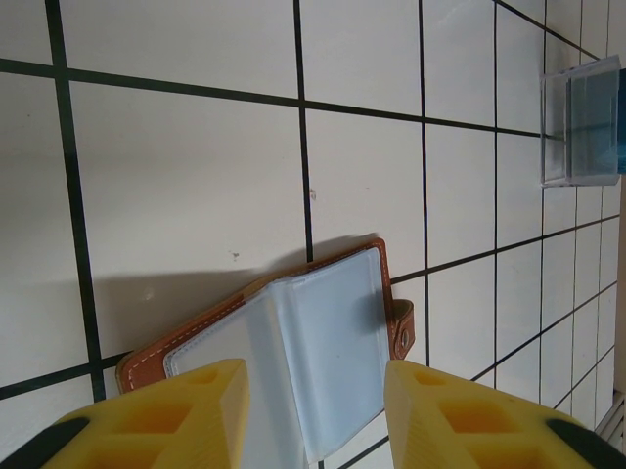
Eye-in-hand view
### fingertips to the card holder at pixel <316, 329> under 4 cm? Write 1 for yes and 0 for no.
0

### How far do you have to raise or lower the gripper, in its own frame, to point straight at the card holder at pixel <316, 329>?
5.1 cm down

